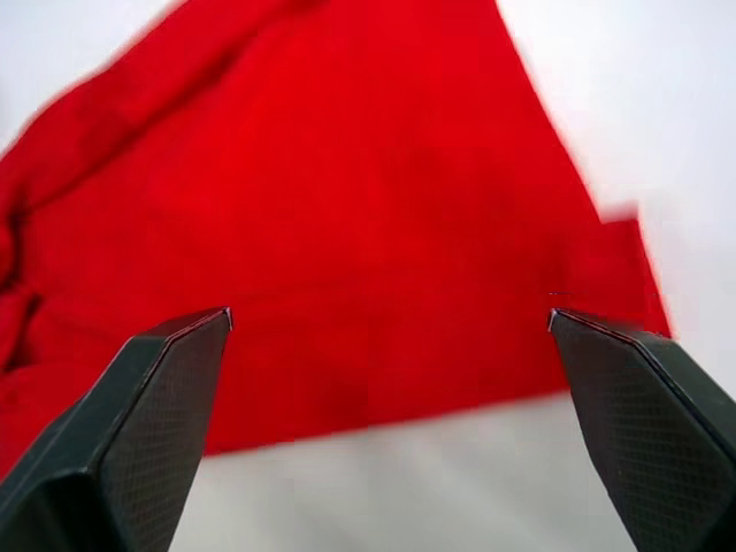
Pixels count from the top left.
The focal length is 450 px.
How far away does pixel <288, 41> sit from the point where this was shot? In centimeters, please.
20.4
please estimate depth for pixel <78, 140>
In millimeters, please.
238
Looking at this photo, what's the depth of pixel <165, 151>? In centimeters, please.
22.2
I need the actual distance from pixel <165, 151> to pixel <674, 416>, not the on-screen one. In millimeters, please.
229
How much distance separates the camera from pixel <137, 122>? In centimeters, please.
22.7
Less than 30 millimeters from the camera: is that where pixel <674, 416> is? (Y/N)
N
